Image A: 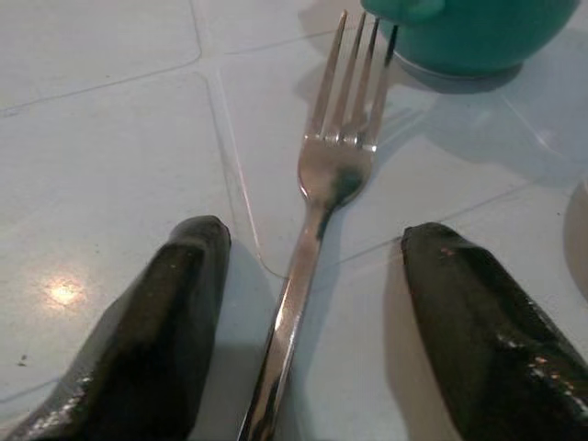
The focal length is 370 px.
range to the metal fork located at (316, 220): 0.11 m.
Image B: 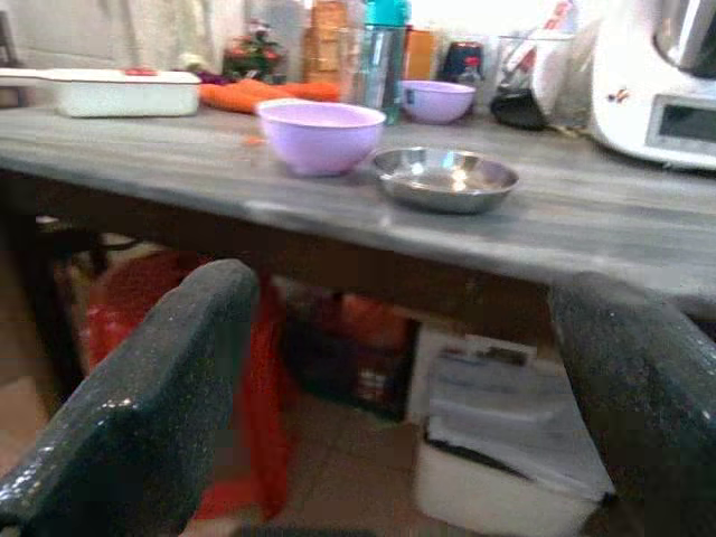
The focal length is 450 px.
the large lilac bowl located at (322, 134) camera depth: 0.45 m.
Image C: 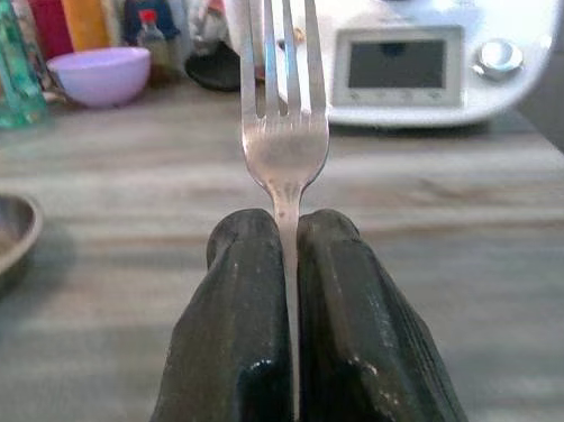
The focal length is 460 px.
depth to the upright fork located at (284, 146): 0.12 m.
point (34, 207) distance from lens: 0.28 m.
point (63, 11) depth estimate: 0.65 m.
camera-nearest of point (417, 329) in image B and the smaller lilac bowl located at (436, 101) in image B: The smaller lilac bowl located at (436, 101) in image B.
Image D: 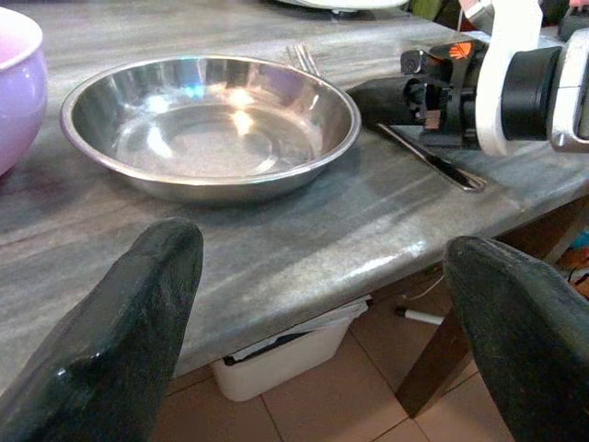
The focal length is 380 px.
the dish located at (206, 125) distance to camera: 0.24 m.
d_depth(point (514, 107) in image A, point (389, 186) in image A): 0.02 m.
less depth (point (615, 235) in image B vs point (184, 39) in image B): Point (615, 235) in image B.
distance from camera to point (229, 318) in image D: 0.15 m.
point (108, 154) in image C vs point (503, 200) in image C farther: Point (108, 154) in image C.
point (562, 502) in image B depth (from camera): 0.75 m.
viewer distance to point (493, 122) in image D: 0.19 m.
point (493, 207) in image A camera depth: 0.11 m.
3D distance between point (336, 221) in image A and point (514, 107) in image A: 0.09 m.
